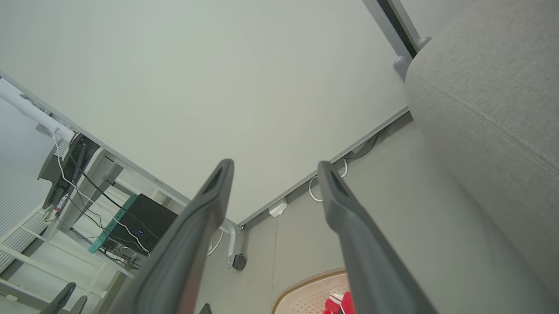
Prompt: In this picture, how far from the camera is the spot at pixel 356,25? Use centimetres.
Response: 59.3 cm

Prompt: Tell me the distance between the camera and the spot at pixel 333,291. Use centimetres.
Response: 48.9 cm

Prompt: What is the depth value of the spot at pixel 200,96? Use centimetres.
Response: 71.3 cm

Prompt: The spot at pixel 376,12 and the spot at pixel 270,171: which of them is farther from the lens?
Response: The spot at pixel 270,171

